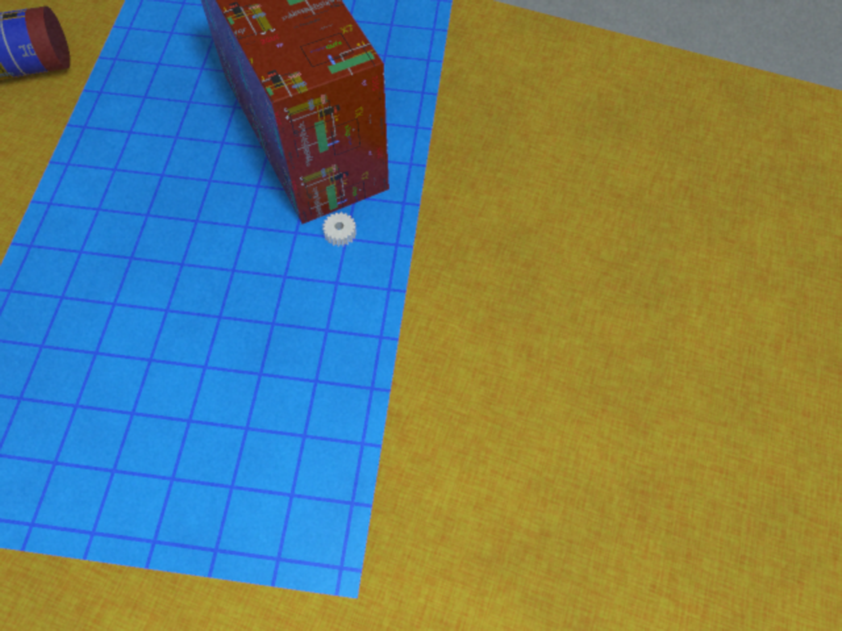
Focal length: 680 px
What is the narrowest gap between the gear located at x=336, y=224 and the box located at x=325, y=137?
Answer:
0.8 centimetres
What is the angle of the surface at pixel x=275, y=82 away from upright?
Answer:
90 deg
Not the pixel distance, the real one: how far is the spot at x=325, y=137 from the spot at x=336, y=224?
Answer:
8.2 centimetres
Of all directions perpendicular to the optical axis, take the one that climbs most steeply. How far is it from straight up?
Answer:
64 deg
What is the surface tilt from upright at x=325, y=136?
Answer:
0 deg
